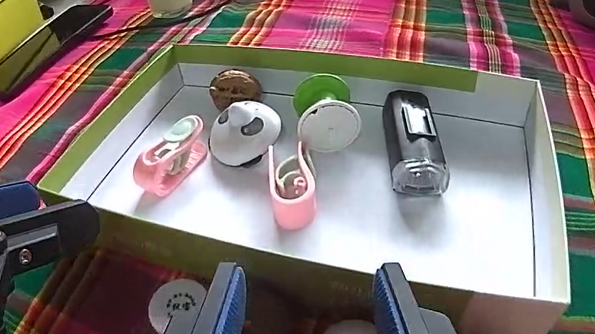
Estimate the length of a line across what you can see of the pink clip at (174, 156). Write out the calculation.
True size ≈ 4.4 cm
Endpoints: (140, 186), (200, 134)
Size in pixels = √((200 − 140)² + (186 − 134)²) = 79 px
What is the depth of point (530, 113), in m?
0.23
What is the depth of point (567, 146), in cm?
23.6
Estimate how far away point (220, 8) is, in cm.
41.5
